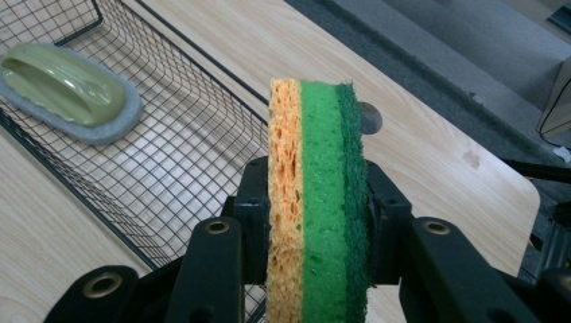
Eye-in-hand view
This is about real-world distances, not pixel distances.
So how far is point (14,304) from point (283,26)? 41.7 cm.
How far into the scene is the sponge seen at (317,202), counting from the camera? 7.6 cm.
I'd like the distance from the camera to point (51,195). 27.6 cm.
depth of point (310,190) 7.6 cm.
Give me the depth of point (283,26). 41.3 cm.
What's the distance to point (14,304) from the camera position? 24.0 cm.
How much farther into the scene does point (69,271) lie than point (272,248)? 18.2 cm.
Estimate how far from the lens point (392,50) is. 127.7 cm.
